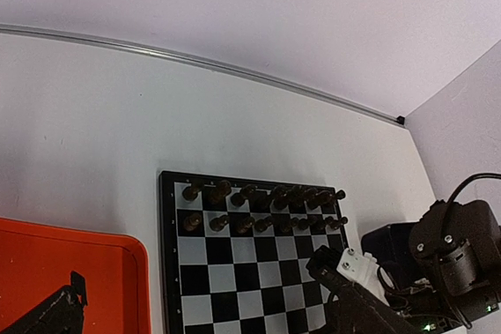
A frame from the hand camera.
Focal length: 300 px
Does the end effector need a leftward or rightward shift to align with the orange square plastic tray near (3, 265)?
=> left
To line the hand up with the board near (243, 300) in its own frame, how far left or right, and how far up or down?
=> 3.6 cm right, 19.1 cm down
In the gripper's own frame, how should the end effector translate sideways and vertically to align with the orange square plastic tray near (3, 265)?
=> 20.4 cm left, 11.1 cm down
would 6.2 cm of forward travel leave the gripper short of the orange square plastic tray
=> yes
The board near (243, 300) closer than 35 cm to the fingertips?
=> yes
